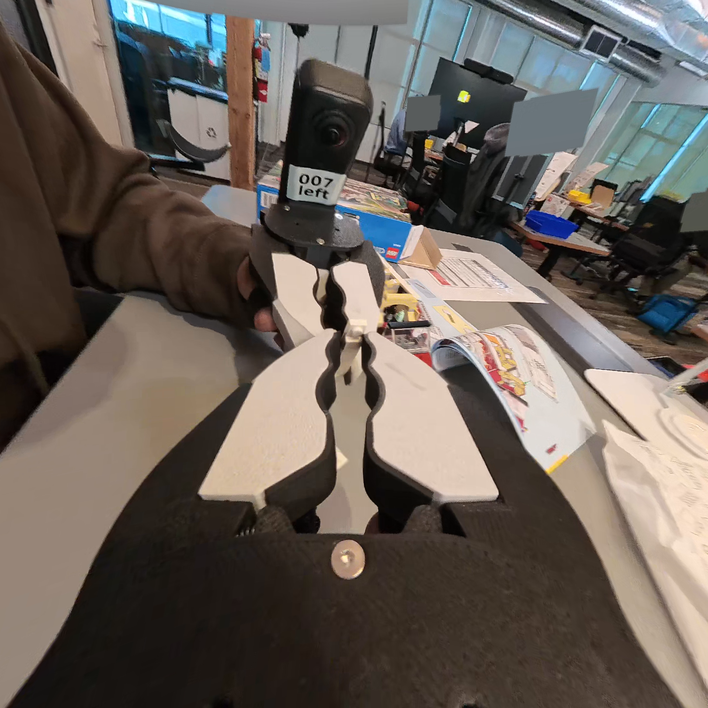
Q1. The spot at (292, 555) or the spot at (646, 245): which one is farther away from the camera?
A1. The spot at (646, 245) is more distant.

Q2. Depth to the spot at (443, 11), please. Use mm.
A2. It's 4758 millimeters away.

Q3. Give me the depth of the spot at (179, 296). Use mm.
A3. 299 millimeters, roughly.

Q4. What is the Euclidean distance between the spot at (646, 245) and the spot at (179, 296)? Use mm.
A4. Around 4369 millimeters, point to point.

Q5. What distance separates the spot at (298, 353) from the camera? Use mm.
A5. 110 millimeters from the camera.

